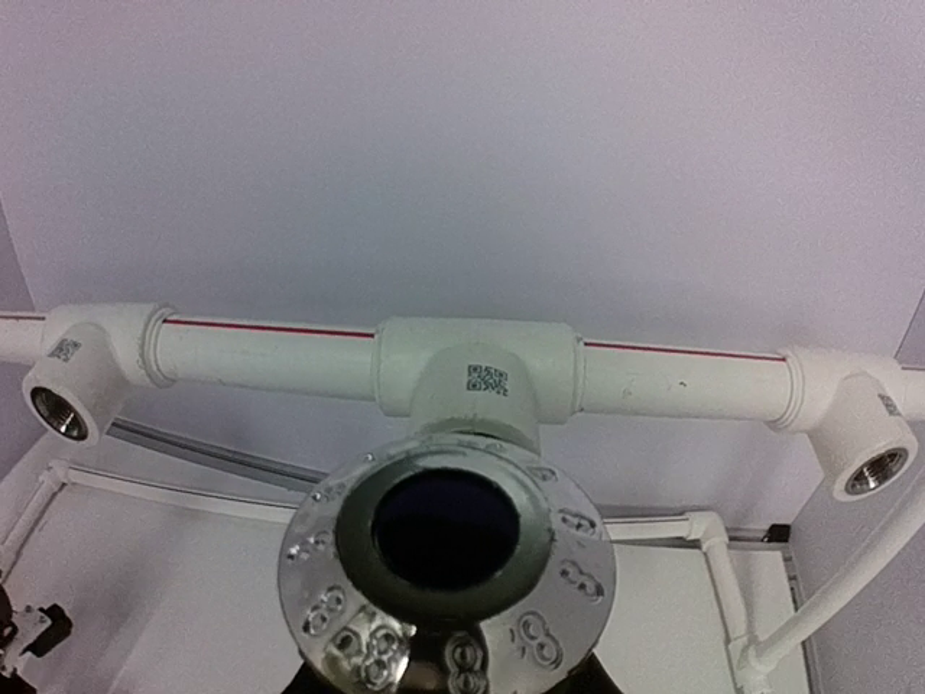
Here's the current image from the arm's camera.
**Given the gripper's current pointing direction, how far ahead of the fingertips is the elbow located at (x=867, y=451)? Tell me briefly.**
Still 3.4 cm.

**Which way is the white tee fitting located at (x=477, y=379) from the hand, and how far along each of the hand's axes? Answer in a sentence.**
The white tee fitting located at (x=477, y=379) is 0.5 cm to the right, 2.0 cm up and 5.6 cm forward.

**To line the hand up with the threaded fitting located at (x=65, y=412), how far left or right, and how far up or down? Answer in a sentence.**
Jog 14.4 cm to the left and 0.2 cm up.

**is the elbow located at (x=867, y=451) on the gripper's right side**
Yes

